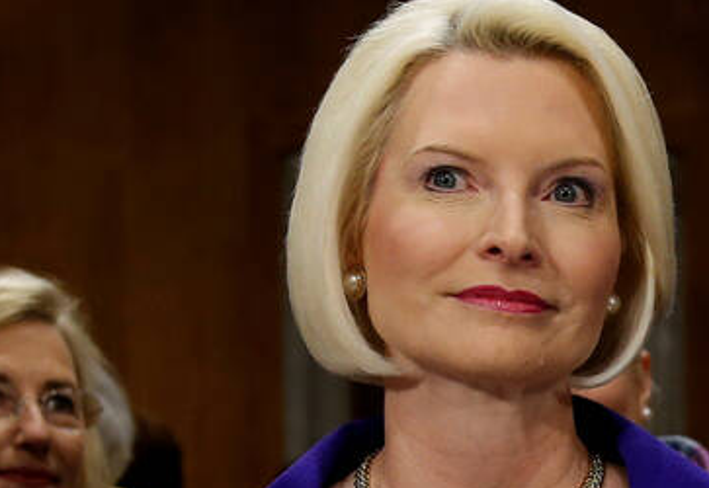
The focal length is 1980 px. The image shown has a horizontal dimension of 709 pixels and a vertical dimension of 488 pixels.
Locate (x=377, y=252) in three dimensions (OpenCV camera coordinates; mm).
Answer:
(25, 9, 2080)

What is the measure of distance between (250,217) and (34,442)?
5.53 metres

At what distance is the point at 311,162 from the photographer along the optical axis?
2155mm

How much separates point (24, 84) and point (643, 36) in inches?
113

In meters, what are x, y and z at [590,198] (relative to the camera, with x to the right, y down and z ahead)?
(0.25, -0.05, 2.07)

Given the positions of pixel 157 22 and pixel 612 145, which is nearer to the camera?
pixel 612 145

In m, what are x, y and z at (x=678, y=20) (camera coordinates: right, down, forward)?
(1.53, -1.05, 9.30)

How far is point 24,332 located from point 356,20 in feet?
18.4

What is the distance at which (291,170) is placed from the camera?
9449 mm

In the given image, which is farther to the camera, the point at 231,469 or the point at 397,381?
the point at 231,469

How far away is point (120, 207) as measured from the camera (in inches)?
363

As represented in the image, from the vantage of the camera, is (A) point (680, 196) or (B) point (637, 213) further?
(A) point (680, 196)

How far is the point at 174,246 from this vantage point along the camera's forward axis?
9.24 meters

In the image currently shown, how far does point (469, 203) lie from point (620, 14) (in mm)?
7453

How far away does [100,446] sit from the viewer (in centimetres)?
411

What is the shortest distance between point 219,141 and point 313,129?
7.11 metres

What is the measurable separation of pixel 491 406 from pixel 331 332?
192 millimetres

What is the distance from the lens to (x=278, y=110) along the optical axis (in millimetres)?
9327

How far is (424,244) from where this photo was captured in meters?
2.03

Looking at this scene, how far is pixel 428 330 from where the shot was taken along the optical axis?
2.03 meters

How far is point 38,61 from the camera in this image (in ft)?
30.2
